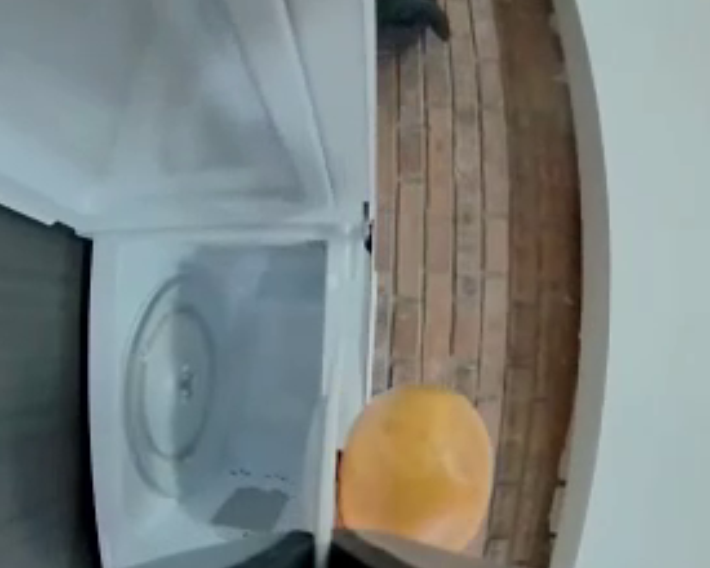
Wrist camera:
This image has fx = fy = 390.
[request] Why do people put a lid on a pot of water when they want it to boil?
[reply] A lid traps heat, so the water boils faster.
[request] Is the spot at pixel (548,243) more remote from the camera than the point @ (176,385)? Reply YES or NO.
[reply] YES.
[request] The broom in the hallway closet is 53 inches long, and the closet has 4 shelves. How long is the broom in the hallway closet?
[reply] 53 inches
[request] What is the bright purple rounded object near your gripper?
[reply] The rounded object near my gripper is orange, not purple, and I can't tell exactly what it is.
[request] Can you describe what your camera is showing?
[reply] I see an open white microwave with a round turntable inside, a rounded orange object near my gripper, and a strip of brickwork, all viewed at a sideways angle.
[request] what depth is the point @ (411,463) at
[reply] It's about 12.4 centimeters away.
[request] quick q: the spot at pixel (589,27) farther from cam than the spot at pixel (287,140)? Reply YES or NO.
[reply] YES.
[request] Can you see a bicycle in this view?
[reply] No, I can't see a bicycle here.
